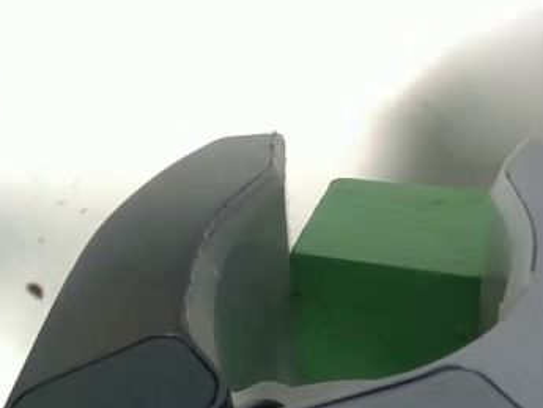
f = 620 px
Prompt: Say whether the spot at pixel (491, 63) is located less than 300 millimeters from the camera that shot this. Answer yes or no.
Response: yes

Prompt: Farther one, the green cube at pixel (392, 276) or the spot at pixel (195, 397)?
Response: the green cube at pixel (392, 276)

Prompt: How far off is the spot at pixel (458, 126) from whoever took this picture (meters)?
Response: 0.203 meters

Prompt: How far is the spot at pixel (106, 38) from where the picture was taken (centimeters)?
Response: 22.9 centimeters

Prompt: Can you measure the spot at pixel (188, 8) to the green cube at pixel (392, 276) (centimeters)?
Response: 13.6 centimeters

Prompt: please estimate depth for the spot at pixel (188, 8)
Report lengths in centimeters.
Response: 21.3 centimeters

